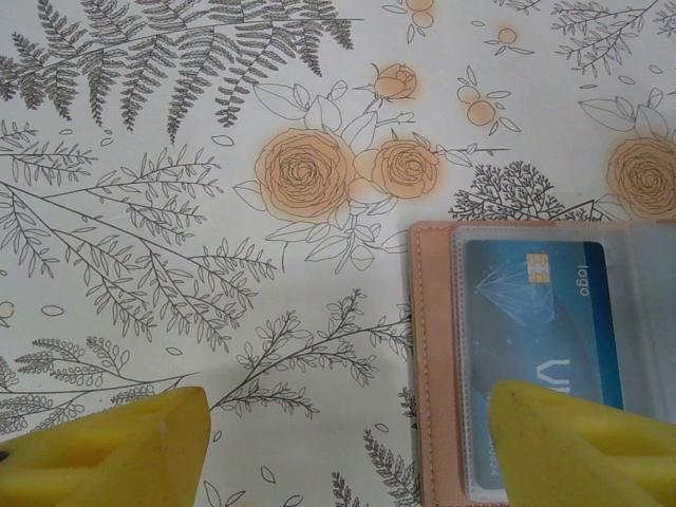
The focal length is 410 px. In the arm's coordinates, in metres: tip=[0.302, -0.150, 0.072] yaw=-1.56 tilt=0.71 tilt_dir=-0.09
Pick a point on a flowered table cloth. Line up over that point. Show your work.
Flowered table cloth: pixel (222, 166)
Where the gripper would land: (335, 389)
Gap right in the picture ≈ -0.045 m
Gap up in the picture ≈ 0.086 m
Picture right, in the arm's axes = (cos(yaw), sin(yaw)) = (cos(-1.56), sin(-1.56)) = (0.011, -1.000)
Picture up, in the arm's axes = (-sin(yaw), cos(yaw)) = (1.000, 0.011)
Move = gap right * picture right + gap up * picture up = -0.045 * (0.011, -1.000) + 0.086 * (1.000, 0.011) = (0.086, 0.046) m
Target = tip + move = (0.302, -0.150) + (0.086, 0.046) = (0.388, -0.104) m
Length of the move = sqrt(0.086^2 + 0.046^2) = 0.098 m
Lined up already (within 0.02 m)? 0.098 >= 0.02, so no
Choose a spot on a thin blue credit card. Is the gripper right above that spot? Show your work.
Thin blue credit card: pixel (539, 317)
Where the gripper would land: (335, 389)
Gap right in the picture ≈ 0.075 m
Gap up in the picture ≈ 0.024 m
Picture right, in the arm's axes = (cos(yaw), sin(yaw)) = (cos(-1.56), sin(-1.56)) = (0.011, -1.000)
Picture up, in the arm's axes = (-sin(yaw), cos(yaw)) = (1.000, 0.011)
Move = gap right * picture right + gap up * picture up = 0.075 * (0.011, -1.000) + 0.024 * (1.000, 0.011) = (0.025, -0.075) m
Target = tip + move = (0.302, -0.150) + (0.025, -0.075) = (0.327, -0.225) m
Length of the move = sqrt(0.025^2 + (-0.075)^2) = 0.079 m
Lined up (within 0.02 m)? 0.079 >= 0.02, so no
